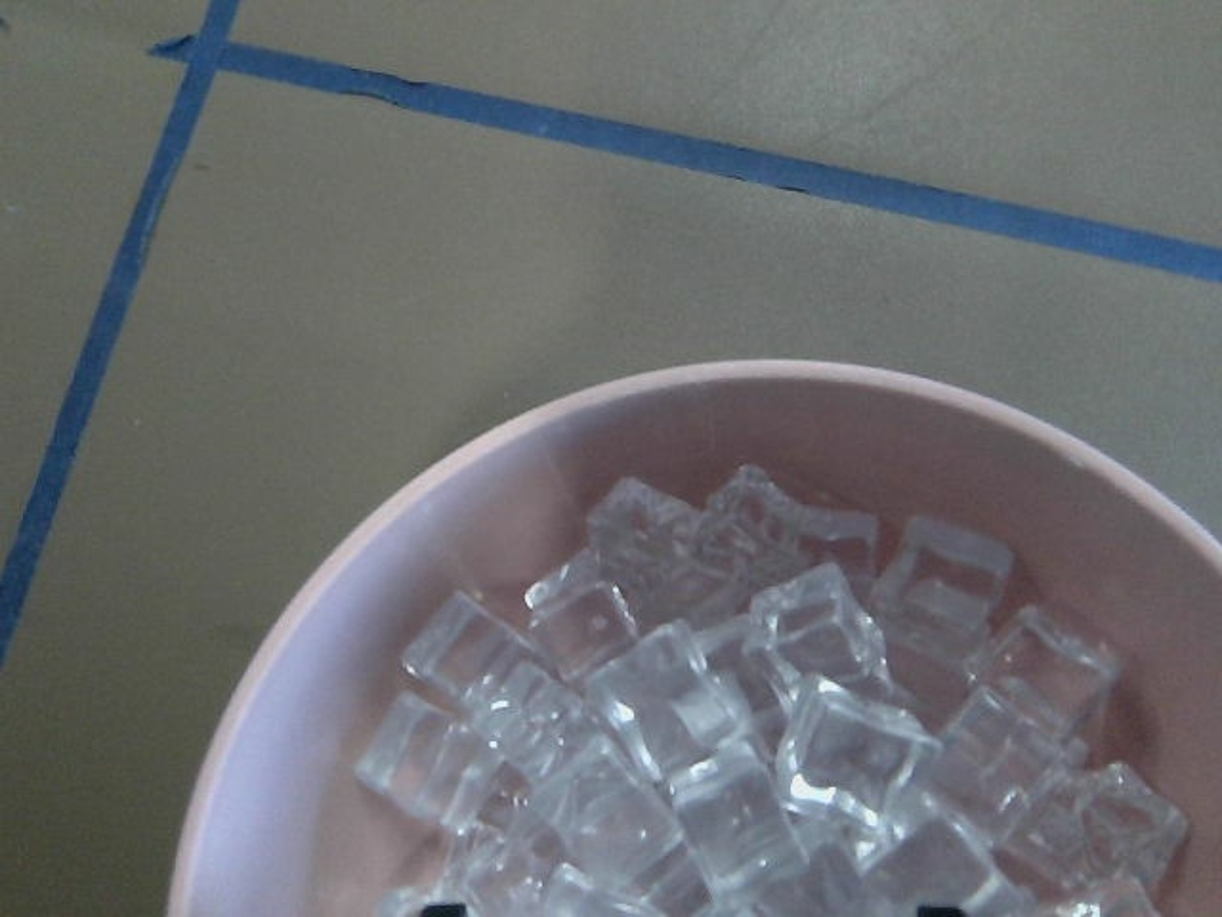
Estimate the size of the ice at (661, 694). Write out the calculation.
Real size ≈ 2.6 cm
Endpoints: (630, 651), (705, 755)
Size in pixels = √((705 - 630)² + (755 - 651)²) = 128 px
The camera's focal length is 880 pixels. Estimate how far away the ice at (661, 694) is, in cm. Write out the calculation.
Distance from the camera = focal length × real size / size in pixels = 880 × 2.6 / 128 = 17.9 cm
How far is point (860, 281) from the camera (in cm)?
25.7
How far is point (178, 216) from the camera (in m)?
0.28
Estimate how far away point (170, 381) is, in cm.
26.8
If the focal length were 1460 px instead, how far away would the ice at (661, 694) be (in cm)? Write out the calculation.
Distance from the camera = focal length × real size / size in pixels = 1460 × 2.6 / 128 = 29.7 cm
